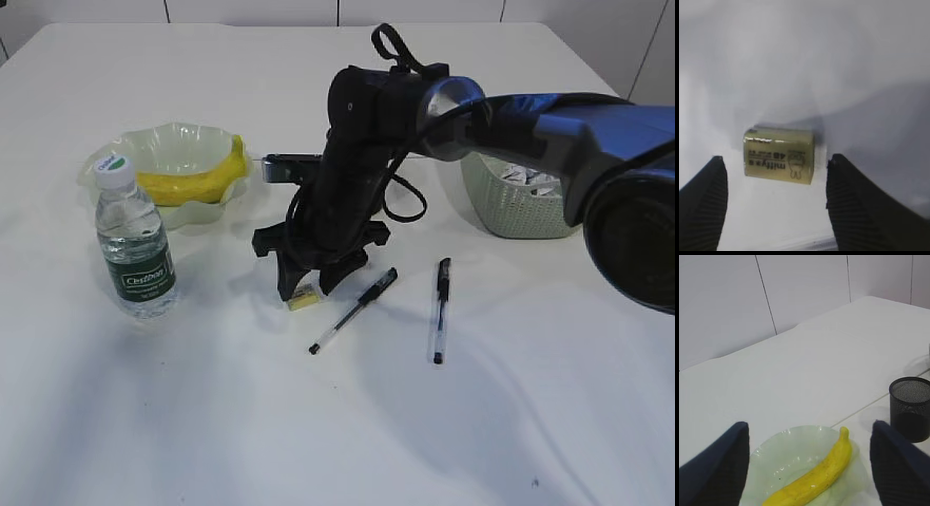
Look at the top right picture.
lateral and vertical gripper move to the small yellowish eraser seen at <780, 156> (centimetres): right 0.2, up 0.8
